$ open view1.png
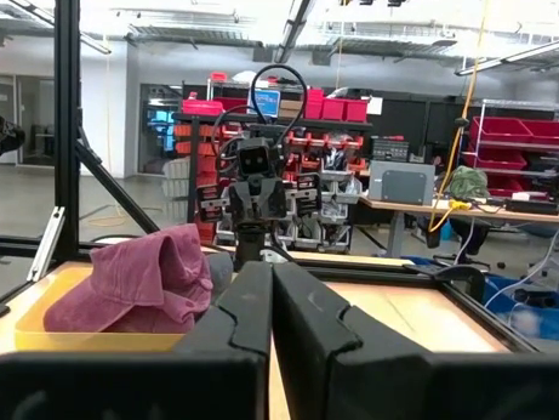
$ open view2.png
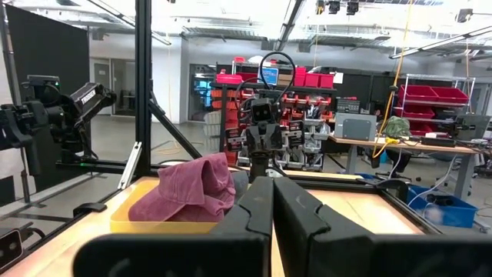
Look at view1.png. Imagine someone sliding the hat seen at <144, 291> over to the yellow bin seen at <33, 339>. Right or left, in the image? Left
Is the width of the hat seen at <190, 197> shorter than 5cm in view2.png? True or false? False
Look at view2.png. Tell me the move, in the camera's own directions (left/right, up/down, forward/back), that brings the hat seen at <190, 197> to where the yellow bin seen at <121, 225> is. Left by 10.4cm, then down by 4.4cm, then forward by 0.1cm
